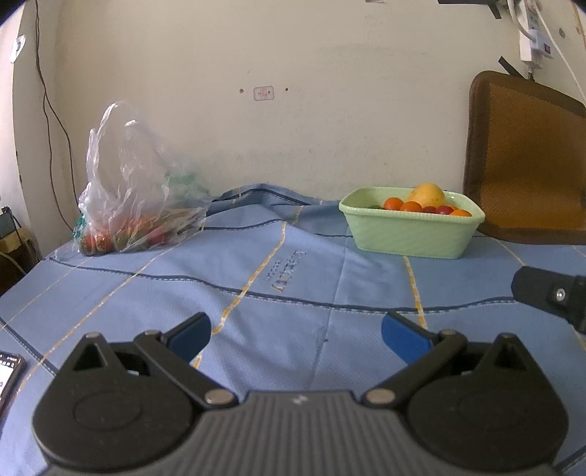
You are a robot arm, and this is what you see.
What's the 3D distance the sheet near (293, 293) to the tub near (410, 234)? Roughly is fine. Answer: About 6 inches.
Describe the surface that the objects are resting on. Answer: They are on a table covered with a blue cloth that has yellowish stripes.
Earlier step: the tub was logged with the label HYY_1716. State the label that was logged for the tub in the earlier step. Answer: The tub was logged with the label HYY_1716.
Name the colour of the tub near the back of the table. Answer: The tub is light green.
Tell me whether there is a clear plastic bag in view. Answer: Yes, there is a clear plastic bag on the left.
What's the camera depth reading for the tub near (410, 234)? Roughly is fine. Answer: About 11 inches.
